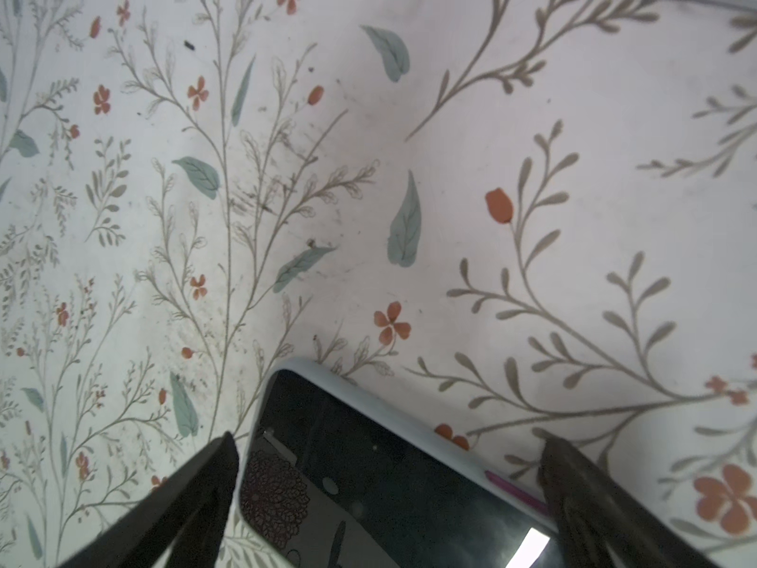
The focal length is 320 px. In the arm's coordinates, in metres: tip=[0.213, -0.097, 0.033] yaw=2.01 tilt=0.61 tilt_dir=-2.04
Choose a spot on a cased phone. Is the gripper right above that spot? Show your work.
Cased phone: pixel (333, 491)
Going straight down, the gripper lands at: (404, 436)
Offset right in the image ≈ -0.028 m
Offset up in the image ≈ -0.024 m
Image right, in the arm's axes = (cos(yaw), sin(yaw)) = (cos(2.01), sin(2.01)) = (-0.425, 0.905)
Image up, in the arm's axes = (-sin(yaw), cos(yaw)) = (-0.905, -0.425)
Move = offset right × image right + offset up × image up = -0.028 × (-0.425, 0.905) + (-0.024) × (-0.905, -0.425) = (0.034, -0.015) m
Goal = tip + move = (0.213, -0.097) + (0.034, -0.015) = (0.247, -0.112) m
Distance to move = √(0.034² + (-0.015)²) = 0.037 m
Lined up (within 0.02 m)? 0.037 ≥ 0.02, so no
